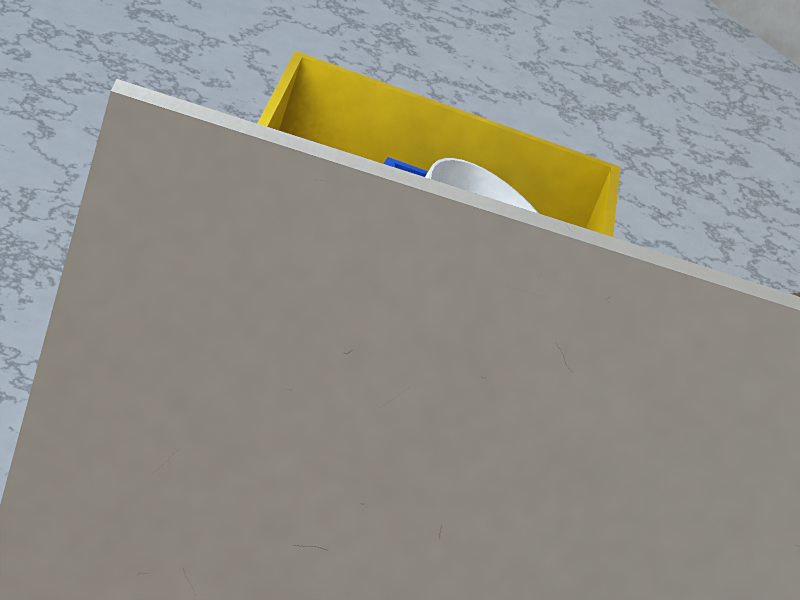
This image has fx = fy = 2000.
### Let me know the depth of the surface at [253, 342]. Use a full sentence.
The scene depth at the surface at [253, 342] is 1.40 m.

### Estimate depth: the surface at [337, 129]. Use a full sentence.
From the lens, the surface at [337, 129] is about 2.33 m away.

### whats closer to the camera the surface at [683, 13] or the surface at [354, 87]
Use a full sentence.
The surface at [683, 13] and the surface at [354, 87] differ in depth, and the closer of them is the surface at [354, 87].

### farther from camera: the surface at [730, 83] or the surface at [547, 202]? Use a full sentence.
Of the surface at [730, 83] and the surface at [547, 202], the one farther from the camera is the surface at [730, 83].

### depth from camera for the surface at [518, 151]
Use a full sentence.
The estimated depth of the surface at [518, 151] from the camera is 2.31 m.

